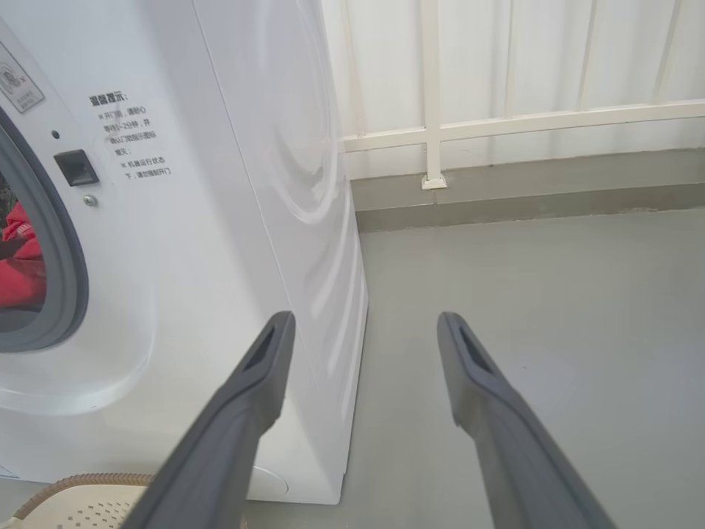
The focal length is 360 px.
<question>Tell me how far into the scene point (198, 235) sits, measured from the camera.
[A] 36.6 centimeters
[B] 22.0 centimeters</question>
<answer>[B]</answer>
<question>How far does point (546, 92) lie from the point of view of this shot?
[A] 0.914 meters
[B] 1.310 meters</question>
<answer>[A]</answer>
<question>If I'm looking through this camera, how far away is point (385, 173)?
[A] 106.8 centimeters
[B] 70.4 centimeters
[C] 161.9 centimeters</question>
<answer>[A]</answer>
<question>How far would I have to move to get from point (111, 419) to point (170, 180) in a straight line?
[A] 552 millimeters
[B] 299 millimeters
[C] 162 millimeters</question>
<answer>[B]</answer>
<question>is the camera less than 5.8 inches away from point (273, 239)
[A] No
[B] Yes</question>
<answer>[A]</answer>
